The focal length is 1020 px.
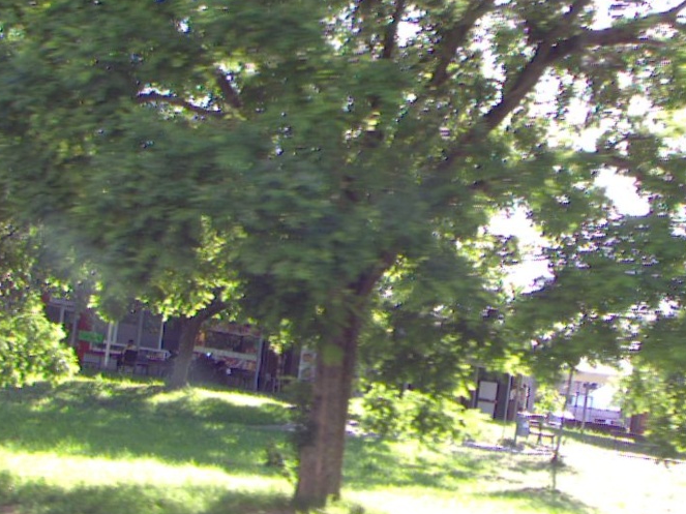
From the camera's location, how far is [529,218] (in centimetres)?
618

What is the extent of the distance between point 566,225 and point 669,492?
18.5 metres

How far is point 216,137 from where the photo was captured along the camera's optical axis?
188 inches

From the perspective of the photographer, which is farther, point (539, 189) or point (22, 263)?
point (22, 263)

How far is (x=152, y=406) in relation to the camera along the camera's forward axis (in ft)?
82.4

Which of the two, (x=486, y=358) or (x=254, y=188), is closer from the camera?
(x=254, y=188)

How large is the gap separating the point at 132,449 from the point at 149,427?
3496mm

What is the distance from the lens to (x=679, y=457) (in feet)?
36.5

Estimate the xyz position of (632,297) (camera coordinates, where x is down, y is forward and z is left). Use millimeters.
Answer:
(218, 5588, -1555)

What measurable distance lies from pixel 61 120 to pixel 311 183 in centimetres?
157

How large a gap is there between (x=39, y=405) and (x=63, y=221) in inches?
712

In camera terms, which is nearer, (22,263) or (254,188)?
(254,188)

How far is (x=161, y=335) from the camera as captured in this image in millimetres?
39661

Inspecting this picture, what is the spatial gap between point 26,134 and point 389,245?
8.06 ft

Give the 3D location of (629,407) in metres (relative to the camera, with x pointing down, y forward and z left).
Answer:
(1.78, 12.46, -3.48)

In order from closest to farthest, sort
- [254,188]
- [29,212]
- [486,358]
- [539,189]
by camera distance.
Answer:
[254,188]
[29,212]
[539,189]
[486,358]

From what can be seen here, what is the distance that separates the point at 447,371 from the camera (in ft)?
32.7

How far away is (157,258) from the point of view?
5343mm

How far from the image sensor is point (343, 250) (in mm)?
5088

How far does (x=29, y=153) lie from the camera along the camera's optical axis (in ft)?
19.7

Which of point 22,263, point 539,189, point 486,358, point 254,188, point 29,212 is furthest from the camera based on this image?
point 22,263

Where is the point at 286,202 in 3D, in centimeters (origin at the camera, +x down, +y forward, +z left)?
(-24, 479, 27)

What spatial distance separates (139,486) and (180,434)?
9086mm
